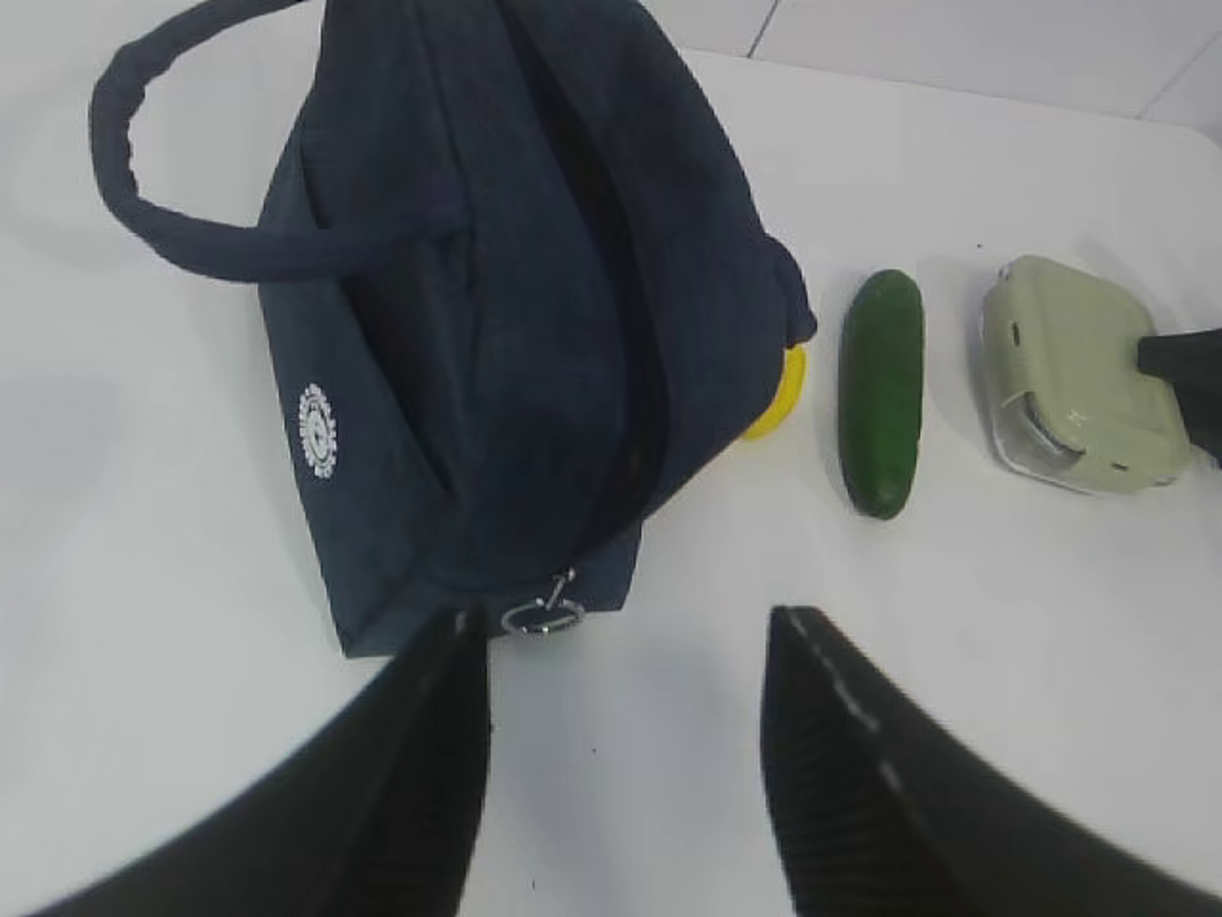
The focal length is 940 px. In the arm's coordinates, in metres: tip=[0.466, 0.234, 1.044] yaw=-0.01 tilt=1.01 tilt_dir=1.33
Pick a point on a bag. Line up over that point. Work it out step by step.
Bag: pixel (524, 434)
Where the gripper would land: (372, 903)
Offset right in the image ~ 0.005 m
Offset up in the image ~ 0.094 m
Image right, in the arm's axes = (cos(yaw), sin(yaw)) = (cos(-0.01), sin(-0.01)) = (1.000, -0.010)
Image up, in the arm's axes = (-sin(yaw), cos(yaw)) = (0.010, 1.000)
Move = offset right * image right + offset up * image up = 0.005 * (1.000, -0.010) + 0.094 * (0.010, 1.000) = (0.006, 0.094) m
New position = tip + move = (0.466, 0.234) + (0.006, 0.094) = (0.472, 0.328) m
Distance to move = sqrt(0.006**2 + 0.094**2) = 0.094 m
Lined up before moving (within 0.02 m)? 0.094 >= 0.02, so no
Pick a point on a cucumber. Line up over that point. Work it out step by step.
Cucumber: pixel (888, 463)
Where the gripper would land: (372, 903)
Offset right in the image ~ 0.202 m
Offset up in the image ~ 0.190 m
Image right, in the arm's axes = (cos(yaw), sin(yaw)) = (cos(-0.01), sin(-0.01)) = (1.000, -0.010)
Image up, in the arm's axes = (-sin(yaw), cos(yaw)) = (0.010, 1.000)
Move = offset right * image right + offset up * image up = 0.202 * (1.000, -0.010) + 0.190 * (0.010, 1.000) = (0.204, 0.188) m
New position = tip + move = (0.466, 0.234) + (0.204, 0.188) = (0.670, 0.422) m
Distance to move = sqrt(0.204**2 + 0.188**2) = 0.277 m
Lined up before moving (within 0.02 m)? 0.277 >= 0.02, so no
